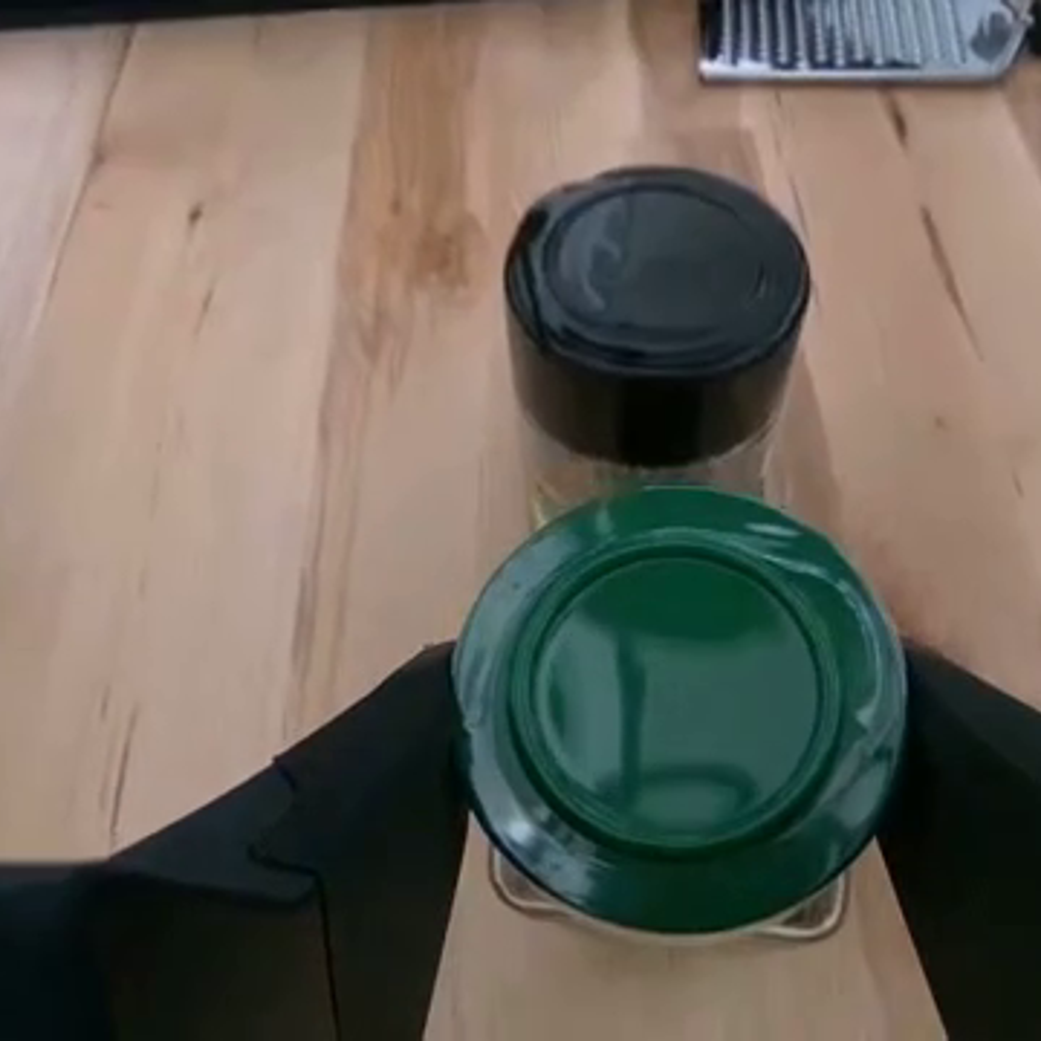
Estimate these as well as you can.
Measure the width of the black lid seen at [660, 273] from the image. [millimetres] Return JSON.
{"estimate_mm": 41}
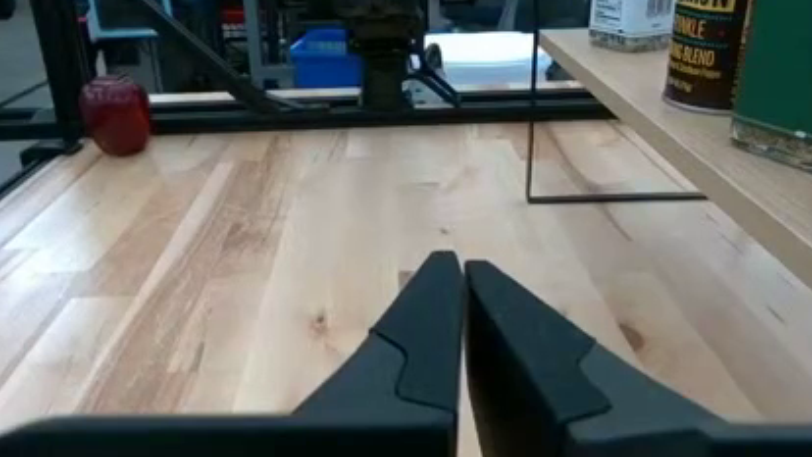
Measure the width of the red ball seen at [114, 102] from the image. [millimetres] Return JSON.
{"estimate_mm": 67}
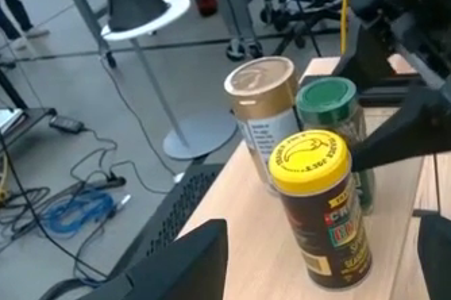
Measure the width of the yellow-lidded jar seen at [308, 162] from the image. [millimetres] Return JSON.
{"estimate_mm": 44}
